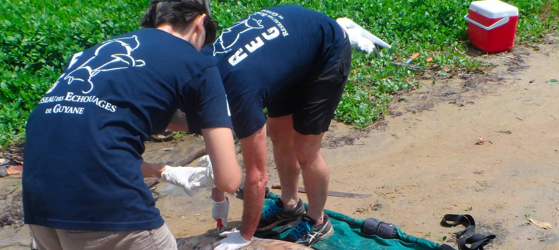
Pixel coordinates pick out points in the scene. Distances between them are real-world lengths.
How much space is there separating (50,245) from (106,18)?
192 inches

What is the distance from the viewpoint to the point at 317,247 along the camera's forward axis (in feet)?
11.5

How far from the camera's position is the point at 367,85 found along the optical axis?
5853mm

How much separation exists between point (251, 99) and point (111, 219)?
97 centimetres

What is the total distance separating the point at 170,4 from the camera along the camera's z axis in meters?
2.15

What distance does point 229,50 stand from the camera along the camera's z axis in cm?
271

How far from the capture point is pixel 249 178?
272 cm

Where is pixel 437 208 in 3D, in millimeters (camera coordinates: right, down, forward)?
(1081, 573, 3915)

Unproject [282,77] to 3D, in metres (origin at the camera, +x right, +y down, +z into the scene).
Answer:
(0.01, -0.23, 2.81)

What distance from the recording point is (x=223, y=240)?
304 cm

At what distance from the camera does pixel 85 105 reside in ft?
6.07

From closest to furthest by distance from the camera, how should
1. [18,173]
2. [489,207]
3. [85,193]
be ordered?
1. [85,193]
2. [489,207]
3. [18,173]

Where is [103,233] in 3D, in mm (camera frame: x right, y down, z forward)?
(-564, 350, 1905)

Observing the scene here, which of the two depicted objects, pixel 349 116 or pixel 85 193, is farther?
pixel 349 116

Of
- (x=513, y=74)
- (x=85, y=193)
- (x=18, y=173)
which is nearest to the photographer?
(x=85, y=193)

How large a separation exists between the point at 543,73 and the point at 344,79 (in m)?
3.61

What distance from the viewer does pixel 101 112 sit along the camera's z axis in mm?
1854

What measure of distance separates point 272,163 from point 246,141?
2107mm

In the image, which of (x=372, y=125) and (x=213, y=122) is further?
(x=372, y=125)

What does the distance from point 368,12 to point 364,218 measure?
3.74m

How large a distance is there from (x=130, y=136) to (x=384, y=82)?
13.9ft

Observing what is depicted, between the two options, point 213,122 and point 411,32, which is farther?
point 411,32

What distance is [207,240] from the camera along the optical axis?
3.13m
